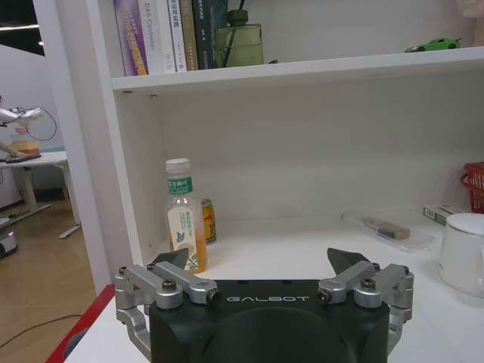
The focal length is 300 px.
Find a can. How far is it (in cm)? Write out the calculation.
Position in the image: (207, 208)
Edges: (206, 198), (212, 242)
Size in the image = √((212 − 206)² + (242 − 198)²) = 44 px
Real size ≈ 9.5 cm
Distance from the camera = focal length × real size / size in the image = 300 × 9.5 / 44 = 64.8 cm
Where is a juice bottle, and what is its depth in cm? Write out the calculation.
Position in the image: (184, 208)
Edges: (166, 219), (201, 213)
Size in the image = √((201 − 166)² + (219 − 213)²) = 36 px
Real size ≈ 6.0 cm
Distance from the camera = focal length × real size / size in the image = 300 × 6.0 / 36 = 50.0 cm
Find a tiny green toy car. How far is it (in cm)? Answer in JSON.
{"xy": [437, 44], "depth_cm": 48.7}
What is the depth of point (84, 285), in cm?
192.3
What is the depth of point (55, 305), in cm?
173.8
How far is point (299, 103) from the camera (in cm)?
70.3
